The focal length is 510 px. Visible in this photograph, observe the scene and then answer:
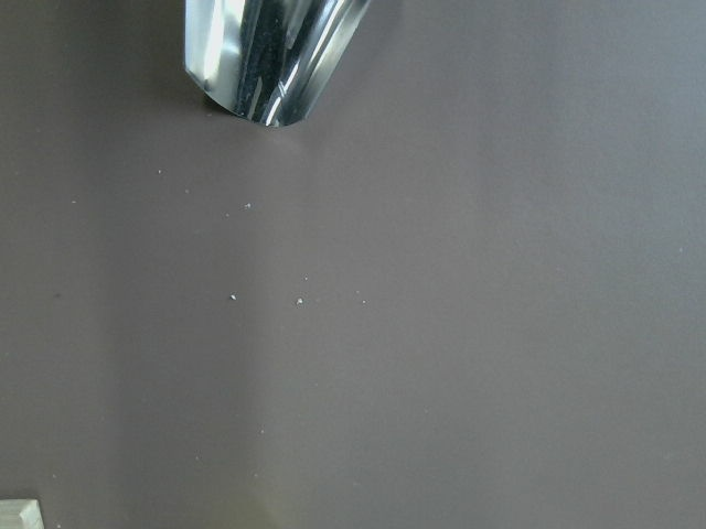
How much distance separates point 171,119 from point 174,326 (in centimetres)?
12.1

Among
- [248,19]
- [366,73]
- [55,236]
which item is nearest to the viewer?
[248,19]

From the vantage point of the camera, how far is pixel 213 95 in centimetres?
27.3

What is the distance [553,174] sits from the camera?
11.27 inches

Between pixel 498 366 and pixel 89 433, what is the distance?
0.849ft

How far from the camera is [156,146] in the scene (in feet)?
0.950

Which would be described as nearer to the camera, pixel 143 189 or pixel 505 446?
pixel 143 189

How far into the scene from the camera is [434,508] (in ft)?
1.067

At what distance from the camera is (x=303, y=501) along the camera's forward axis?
327mm

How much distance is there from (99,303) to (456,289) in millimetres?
213

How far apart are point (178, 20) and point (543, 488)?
351mm

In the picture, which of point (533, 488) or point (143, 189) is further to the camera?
point (533, 488)

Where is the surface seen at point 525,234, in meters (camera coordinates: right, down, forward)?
(0.098, -0.016, 0.293)

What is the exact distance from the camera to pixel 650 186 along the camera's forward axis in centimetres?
28.6

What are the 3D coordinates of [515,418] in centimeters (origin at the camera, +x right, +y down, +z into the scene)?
(9.9, 9.5, 31.3)

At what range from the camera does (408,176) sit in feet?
0.947

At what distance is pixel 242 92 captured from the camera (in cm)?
27.2

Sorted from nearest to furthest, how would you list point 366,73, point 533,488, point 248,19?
point 248,19 < point 366,73 < point 533,488

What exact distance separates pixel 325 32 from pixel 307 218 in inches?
3.92

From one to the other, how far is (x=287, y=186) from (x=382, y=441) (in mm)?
167

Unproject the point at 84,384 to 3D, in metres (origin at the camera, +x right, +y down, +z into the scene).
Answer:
(-0.168, 0.075, 0.317)

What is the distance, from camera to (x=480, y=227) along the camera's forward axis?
29.3 centimetres

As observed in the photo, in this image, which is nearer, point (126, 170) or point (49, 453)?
point (126, 170)
